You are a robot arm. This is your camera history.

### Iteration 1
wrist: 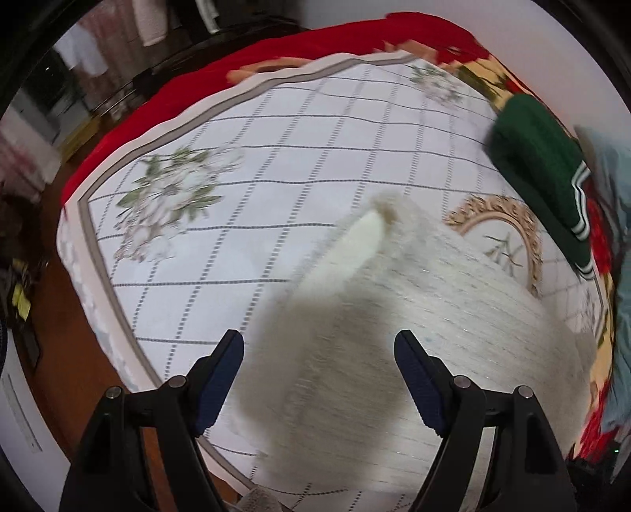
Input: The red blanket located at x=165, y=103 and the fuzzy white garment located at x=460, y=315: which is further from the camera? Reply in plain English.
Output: The red blanket sits farther back.
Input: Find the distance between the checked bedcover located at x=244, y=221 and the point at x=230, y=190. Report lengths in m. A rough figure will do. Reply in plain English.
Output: Best guess: 0.04 metres.
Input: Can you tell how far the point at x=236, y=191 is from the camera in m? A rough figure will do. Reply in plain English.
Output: About 0.22 metres.
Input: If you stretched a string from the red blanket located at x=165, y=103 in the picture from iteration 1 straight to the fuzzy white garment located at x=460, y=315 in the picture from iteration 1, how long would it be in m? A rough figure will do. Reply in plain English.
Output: I'd say 0.47 metres.
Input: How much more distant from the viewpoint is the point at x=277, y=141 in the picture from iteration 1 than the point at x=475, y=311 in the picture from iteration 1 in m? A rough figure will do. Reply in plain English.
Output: Around 0.03 metres deeper.

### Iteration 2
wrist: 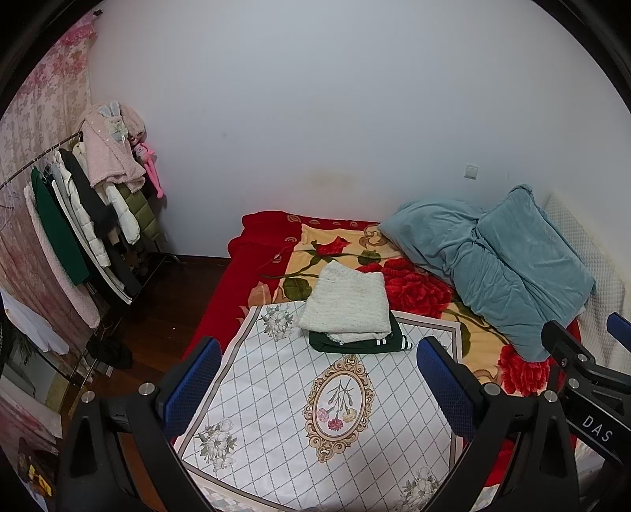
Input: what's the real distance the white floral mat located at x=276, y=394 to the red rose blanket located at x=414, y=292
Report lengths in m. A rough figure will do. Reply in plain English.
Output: About 0.67 metres apart.
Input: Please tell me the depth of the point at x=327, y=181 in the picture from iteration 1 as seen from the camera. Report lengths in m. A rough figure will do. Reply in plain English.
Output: It's roughly 0.23 metres from the lens.
